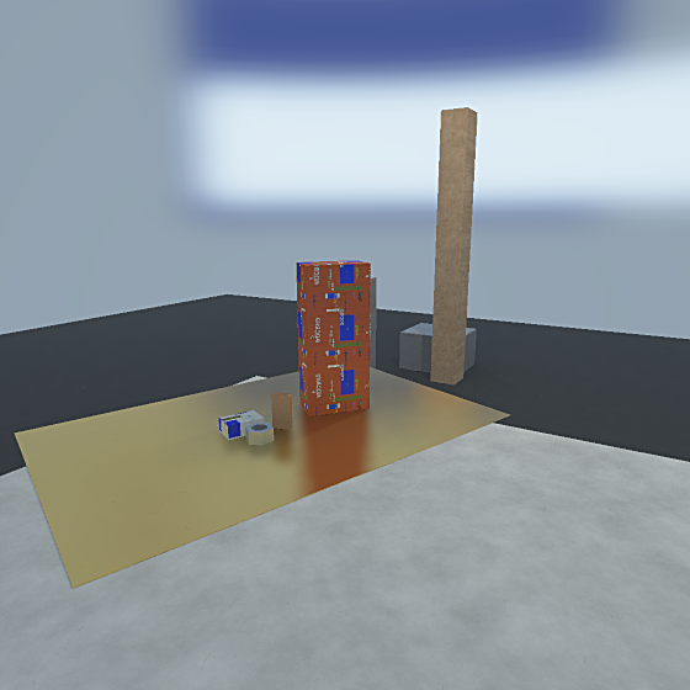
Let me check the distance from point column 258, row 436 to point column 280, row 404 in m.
0.071
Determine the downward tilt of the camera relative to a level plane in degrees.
14
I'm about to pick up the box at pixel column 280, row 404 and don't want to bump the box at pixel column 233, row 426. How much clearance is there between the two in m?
0.017
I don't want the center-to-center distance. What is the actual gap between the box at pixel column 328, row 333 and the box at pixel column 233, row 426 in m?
0.089
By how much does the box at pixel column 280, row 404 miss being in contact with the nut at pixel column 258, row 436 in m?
0.026
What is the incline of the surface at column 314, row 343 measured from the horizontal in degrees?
90
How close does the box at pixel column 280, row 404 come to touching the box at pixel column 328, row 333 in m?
0.052
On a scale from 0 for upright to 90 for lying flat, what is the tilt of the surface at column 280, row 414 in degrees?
0
